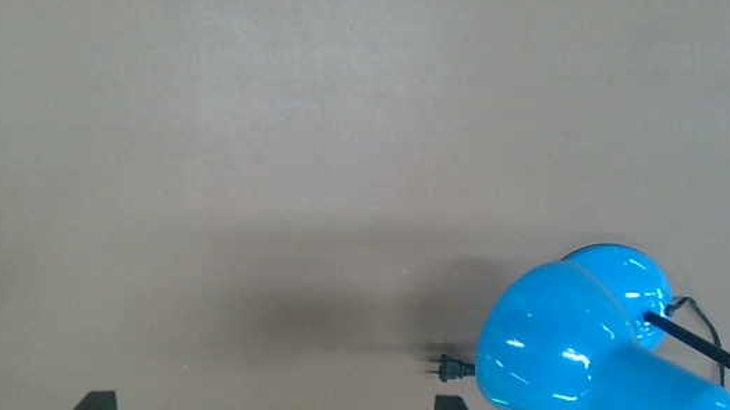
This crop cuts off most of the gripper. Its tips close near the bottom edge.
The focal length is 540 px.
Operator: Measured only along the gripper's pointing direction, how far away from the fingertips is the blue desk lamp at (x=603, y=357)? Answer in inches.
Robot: 5.7in ahead.
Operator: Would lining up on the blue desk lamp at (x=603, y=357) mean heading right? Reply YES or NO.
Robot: YES.
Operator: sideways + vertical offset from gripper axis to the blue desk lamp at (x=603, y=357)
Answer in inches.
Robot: Go 7.1in right and 1.7in down.
